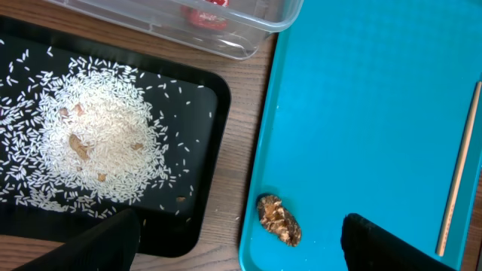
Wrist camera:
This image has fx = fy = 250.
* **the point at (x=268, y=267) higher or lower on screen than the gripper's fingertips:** Lower.
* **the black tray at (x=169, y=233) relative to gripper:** 8 centimetres left, 14 centimetres down, 12 centimetres forward.
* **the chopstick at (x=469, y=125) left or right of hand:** Right.
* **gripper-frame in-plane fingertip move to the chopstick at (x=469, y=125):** 31 centimetres right, 6 centimetres down.
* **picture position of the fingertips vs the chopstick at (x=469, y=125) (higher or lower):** Lower.
